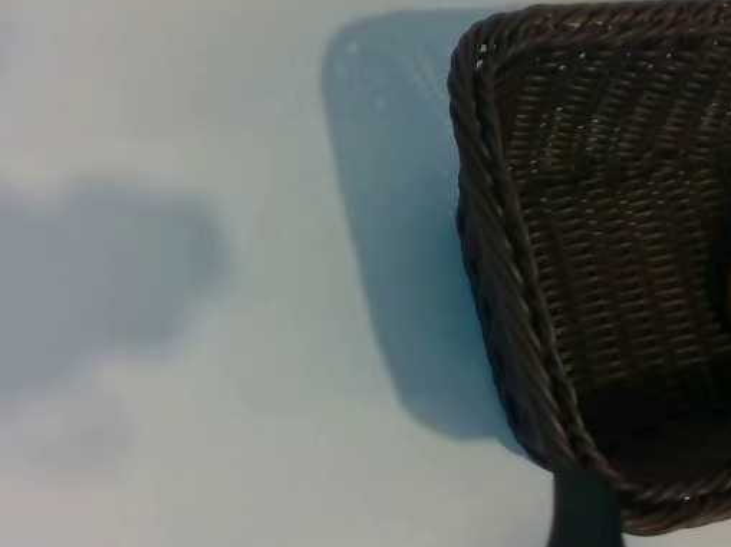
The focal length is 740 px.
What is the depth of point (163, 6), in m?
0.36
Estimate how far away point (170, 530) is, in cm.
32.0
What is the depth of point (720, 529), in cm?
38.6
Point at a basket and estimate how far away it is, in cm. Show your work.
Position in the image: (496, 228)
Edges: (681, 1), (711, 521)
Size in the image = √((711 − 681)² + (521 − 1)²) = 521 px
True size ≈ 22.2 cm
Distance from the camera = focal length × true size / size in the image = 740 × 22.2 / 521 = 31.5 cm
